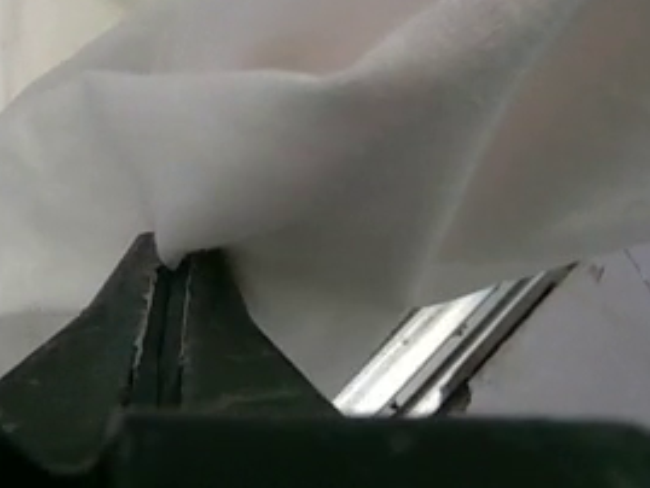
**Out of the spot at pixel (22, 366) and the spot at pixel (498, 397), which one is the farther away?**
The spot at pixel (498, 397) is farther.

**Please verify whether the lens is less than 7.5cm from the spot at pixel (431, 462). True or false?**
True.

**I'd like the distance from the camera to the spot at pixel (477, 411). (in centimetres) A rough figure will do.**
46cm from the camera.

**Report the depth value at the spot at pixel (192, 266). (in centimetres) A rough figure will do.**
13cm or so.

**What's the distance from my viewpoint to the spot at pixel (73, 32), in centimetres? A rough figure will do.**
Roughly 43cm from the viewpoint.

